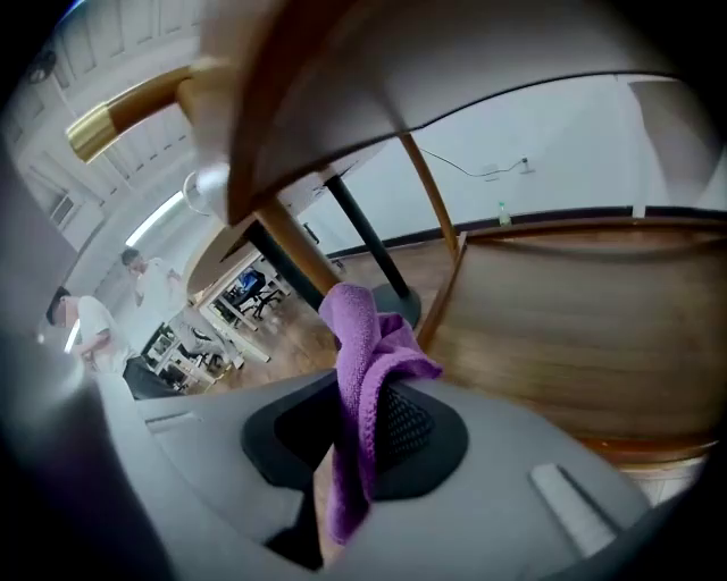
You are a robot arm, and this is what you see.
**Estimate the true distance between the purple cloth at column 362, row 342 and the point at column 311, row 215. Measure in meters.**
I'd say 1.930 m.

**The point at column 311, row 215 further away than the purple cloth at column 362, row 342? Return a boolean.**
true

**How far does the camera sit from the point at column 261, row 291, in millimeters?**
It's roughly 2406 mm from the lens.

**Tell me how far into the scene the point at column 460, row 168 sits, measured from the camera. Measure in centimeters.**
Looks like 71.5 cm.

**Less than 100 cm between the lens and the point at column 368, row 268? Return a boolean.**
false

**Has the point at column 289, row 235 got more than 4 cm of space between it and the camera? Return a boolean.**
true

